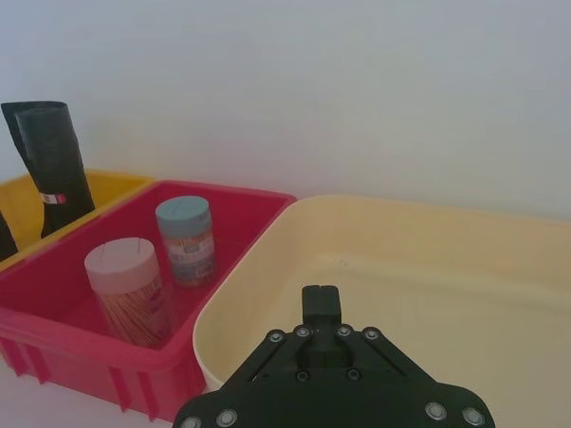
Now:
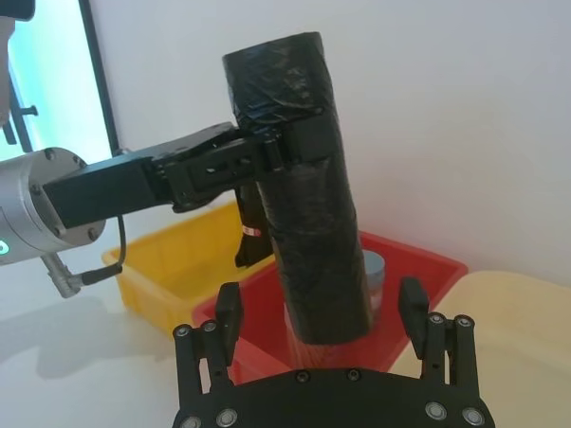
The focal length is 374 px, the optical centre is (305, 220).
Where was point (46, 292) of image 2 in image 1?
out of view
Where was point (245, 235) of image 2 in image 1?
[46, 205]
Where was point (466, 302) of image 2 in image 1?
[295, 230]
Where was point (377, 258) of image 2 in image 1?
[199, 201]
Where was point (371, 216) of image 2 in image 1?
[198, 166]
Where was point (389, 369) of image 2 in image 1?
[206, 303]
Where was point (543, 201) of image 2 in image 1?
[350, 121]
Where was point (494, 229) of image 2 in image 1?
[315, 157]
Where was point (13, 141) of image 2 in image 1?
out of view
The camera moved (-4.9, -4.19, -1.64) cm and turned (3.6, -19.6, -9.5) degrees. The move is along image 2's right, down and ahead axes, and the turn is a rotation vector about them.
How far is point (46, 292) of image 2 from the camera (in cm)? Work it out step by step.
In image 1: out of view, so can't triangulate
Estimated depth ≈ 47.9 cm
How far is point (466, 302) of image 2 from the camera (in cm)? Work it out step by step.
In image 1: (295, 230)
Lens distortion: small
Corrected for the turn = (295, 230) rotated by (-3.6, 19.6, 9.5) degrees = (423, 264)
Shift in x = 423 - 466 = -43 px
Pixels from centre = 423 - 305 = 118 px
Depth = (focal length * move right - pixels from centre * move ahead) / shift = (374 * (-4.9) - 118 * (-1.64)) / (-43) = (-1832.6 - (-193.52)) / (-43) = -1639.08 / (-43) = 38.1 cm
